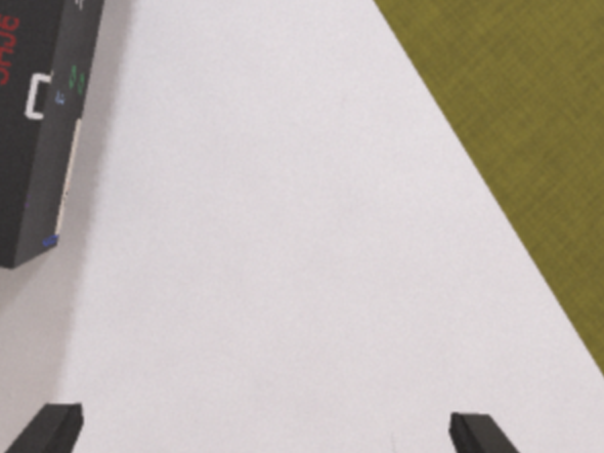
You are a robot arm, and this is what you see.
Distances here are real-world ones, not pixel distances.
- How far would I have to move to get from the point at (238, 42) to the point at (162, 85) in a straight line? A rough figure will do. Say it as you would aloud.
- Twenty-eight millimetres.
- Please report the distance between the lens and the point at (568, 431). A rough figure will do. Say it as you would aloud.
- Two hundred twenty-six millimetres.
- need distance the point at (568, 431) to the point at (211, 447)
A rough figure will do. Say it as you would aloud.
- One hundred twenty-four millimetres.
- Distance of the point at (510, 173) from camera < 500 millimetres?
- Yes.
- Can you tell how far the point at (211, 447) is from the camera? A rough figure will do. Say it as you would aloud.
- Two hundred three millimetres.
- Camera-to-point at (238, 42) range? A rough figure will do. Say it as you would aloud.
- One hundred ninety-three millimetres.
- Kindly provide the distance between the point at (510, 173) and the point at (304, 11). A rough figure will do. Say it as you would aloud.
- Eighty-nine millimetres.
